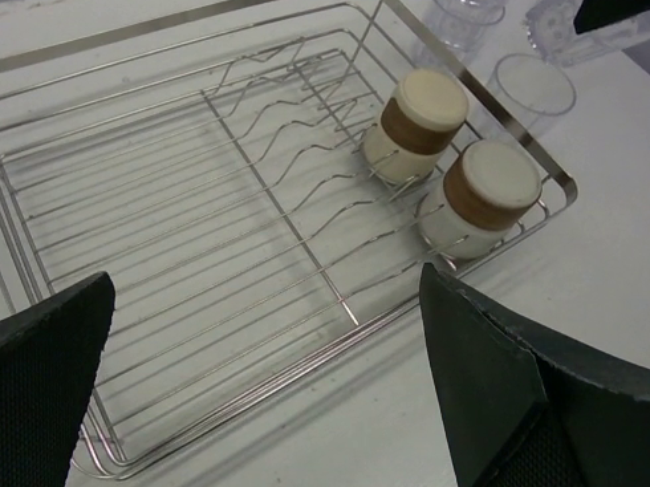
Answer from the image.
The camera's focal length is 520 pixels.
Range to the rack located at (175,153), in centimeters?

That's 49.4 cm.

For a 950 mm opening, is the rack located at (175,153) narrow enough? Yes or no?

yes

